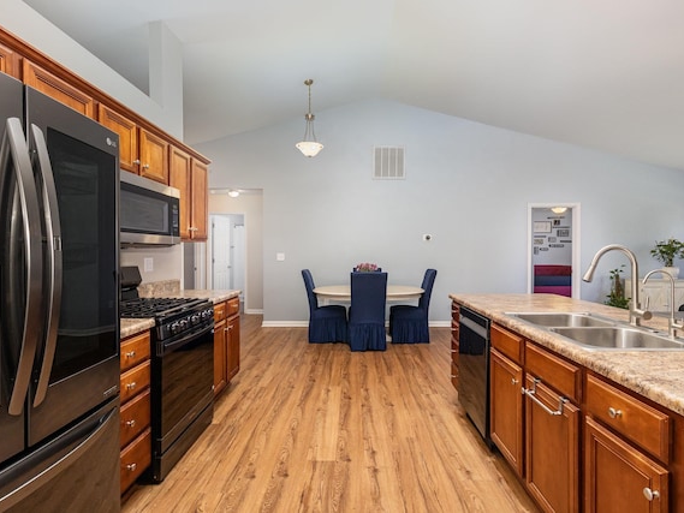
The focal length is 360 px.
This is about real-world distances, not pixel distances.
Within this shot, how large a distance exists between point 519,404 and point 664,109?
4.17 metres

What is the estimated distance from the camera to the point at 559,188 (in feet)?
19.2

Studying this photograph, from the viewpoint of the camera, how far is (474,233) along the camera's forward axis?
19.2 ft

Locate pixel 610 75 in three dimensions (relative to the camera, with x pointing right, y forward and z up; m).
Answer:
(2.67, 3.59, 1.81)

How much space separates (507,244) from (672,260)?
2.52 metres

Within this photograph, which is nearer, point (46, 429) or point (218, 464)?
point (46, 429)

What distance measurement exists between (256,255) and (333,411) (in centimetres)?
471

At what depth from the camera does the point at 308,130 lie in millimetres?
5792

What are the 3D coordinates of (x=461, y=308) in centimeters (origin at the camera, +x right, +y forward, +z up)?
(92, 279, -40)

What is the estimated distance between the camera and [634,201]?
581 cm

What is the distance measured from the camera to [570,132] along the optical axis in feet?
17.2

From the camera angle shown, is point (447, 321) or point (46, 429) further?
point (447, 321)

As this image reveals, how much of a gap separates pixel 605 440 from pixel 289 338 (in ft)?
14.1

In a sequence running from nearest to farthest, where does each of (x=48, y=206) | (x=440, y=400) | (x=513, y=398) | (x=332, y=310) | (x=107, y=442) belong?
(x=48, y=206), (x=107, y=442), (x=513, y=398), (x=440, y=400), (x=332, y=310)

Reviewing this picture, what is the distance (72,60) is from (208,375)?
2.12 metres

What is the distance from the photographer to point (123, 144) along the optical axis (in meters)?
2.13

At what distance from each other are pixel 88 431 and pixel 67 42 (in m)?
2.18

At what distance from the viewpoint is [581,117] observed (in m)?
4.67

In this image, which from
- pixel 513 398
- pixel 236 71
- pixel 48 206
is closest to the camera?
pixel 48 206

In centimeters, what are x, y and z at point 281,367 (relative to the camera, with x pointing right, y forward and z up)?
(-64, 386, -119)

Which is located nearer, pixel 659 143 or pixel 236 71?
pixel 236 71

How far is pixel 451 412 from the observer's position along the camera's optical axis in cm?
277

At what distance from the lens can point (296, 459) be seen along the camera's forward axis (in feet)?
7.00
